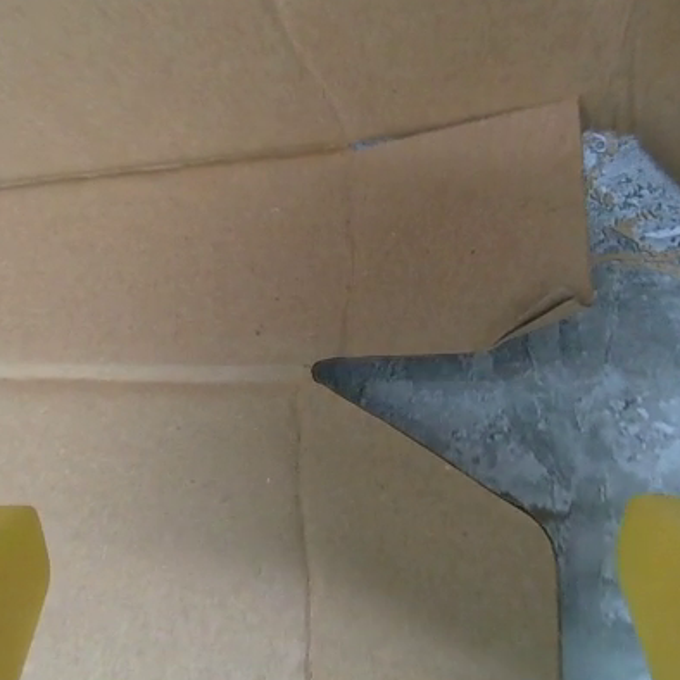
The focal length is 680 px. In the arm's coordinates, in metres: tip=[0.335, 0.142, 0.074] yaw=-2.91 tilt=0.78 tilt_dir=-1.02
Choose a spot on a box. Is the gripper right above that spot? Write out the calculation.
Box: pixel (80, 295)
Spot straight below the gripper: (411, 512)
Error right in the image ≈ -0.087 m
Error up in the image ≈ 0.057 m
Image right, in the arm's axes = (cos(yaw), sin(yaw)) = (cos(-2.91), sin(-2.91)) = (-0.973, -0.230)
Image up, in the arm's axes = (-sin(yaw), cos(yaw)) = (0.230, -0.973)
Move = error right × image right + error up × image up = -0.087 × (-0.973, -0.230) + 0.057 × (0.230, -0.973) = (0.098, -0.035) m
Target = tip + move = (0.335, 0.142) + (0.098, -0.035) = (0.433, 0.107) m
Distance to move = √(0.098² + (-0.035)²) = 0.104 m
Lined up (within 0.02 m)? 0.104 ≥ 0.02, so no
